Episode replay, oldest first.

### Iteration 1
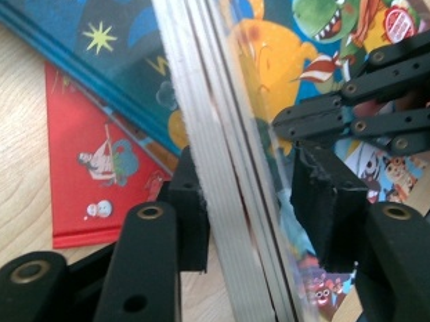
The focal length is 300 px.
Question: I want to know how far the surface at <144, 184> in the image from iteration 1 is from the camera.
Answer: 18.6 cm


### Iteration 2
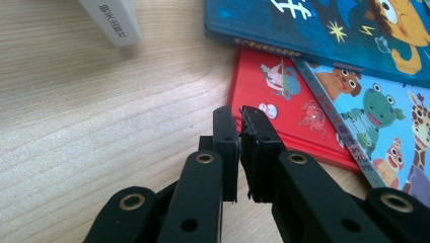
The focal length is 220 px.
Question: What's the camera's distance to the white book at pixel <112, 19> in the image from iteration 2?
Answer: 10.6 cm

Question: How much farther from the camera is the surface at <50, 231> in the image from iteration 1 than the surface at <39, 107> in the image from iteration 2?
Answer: 6.8 cm

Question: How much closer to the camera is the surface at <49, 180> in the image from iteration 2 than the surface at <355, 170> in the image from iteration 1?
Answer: 11.6 cm

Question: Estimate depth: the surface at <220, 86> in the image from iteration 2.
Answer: 14.9 cm

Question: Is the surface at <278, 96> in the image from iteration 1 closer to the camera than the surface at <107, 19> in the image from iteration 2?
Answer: no

